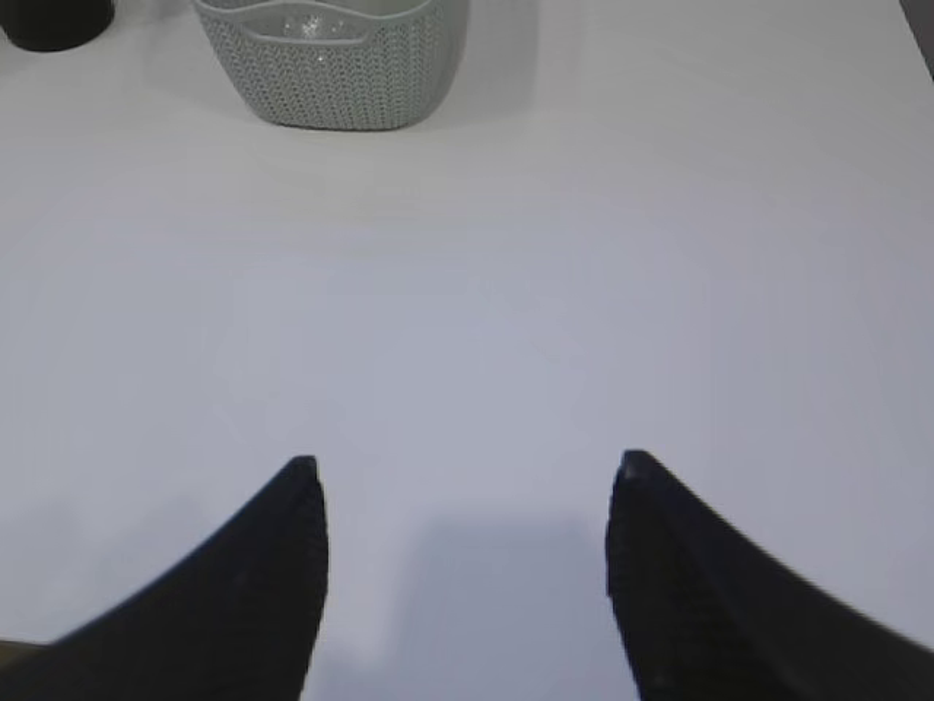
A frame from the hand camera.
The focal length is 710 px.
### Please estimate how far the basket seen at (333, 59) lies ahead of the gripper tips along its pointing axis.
approx. 34.3 cm

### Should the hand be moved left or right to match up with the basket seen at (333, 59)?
left

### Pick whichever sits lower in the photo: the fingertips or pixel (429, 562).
pixel (429, 562)

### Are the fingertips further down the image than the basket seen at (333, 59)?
yes

